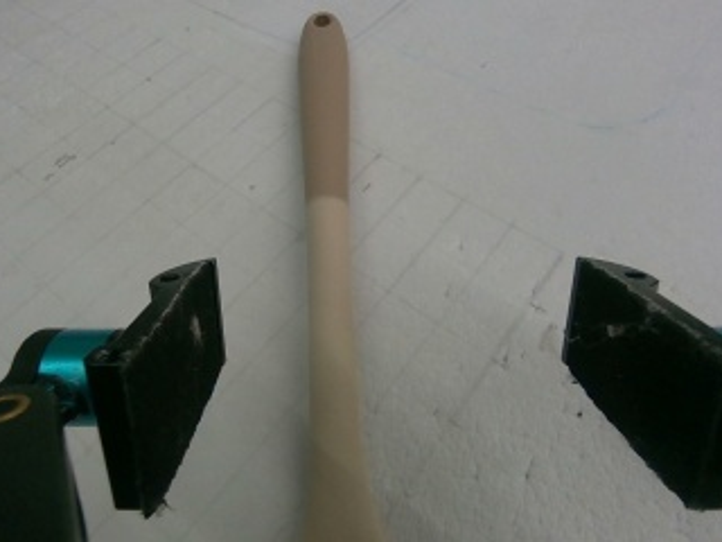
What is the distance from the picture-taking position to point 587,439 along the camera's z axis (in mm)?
140

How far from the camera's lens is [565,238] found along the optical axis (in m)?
0.17

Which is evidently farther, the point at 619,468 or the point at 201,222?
the point at 201,222

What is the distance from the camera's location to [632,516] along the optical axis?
130mm

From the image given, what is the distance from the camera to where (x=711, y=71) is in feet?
0.72

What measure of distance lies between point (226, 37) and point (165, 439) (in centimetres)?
22.3

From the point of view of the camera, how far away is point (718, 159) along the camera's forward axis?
19.3cm

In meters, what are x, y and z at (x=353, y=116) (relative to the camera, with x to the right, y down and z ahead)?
(-0.004, -0.066, 0.209)

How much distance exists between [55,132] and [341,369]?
6.63 inches

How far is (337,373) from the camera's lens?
146mm

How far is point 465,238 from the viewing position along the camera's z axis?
176 mm

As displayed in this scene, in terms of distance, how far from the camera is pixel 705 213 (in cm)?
17.9

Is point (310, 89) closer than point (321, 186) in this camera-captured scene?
No

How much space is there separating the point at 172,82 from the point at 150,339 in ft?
0.63

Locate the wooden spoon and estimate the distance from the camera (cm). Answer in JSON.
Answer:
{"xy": [332, 281], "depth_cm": 16.3}

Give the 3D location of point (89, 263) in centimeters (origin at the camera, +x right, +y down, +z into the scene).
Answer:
(-9.9, -0.3, 17.3)

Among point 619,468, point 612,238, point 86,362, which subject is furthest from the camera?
point 612,238
